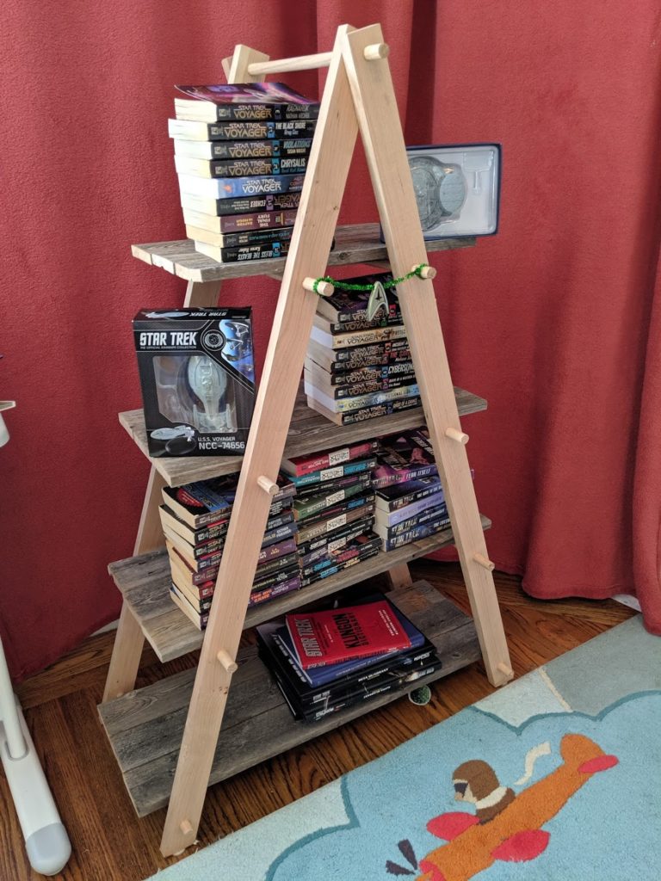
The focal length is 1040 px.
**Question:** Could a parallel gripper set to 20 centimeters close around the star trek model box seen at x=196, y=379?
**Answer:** Yes

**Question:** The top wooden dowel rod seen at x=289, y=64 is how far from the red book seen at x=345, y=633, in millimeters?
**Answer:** 889 millimeters

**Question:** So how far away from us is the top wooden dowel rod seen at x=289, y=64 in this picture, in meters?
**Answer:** 1.413 meters

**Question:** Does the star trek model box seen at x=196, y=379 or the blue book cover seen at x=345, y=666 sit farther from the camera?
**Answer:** The blue book cover

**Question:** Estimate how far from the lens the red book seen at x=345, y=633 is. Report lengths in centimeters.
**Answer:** 172.7 centimeters

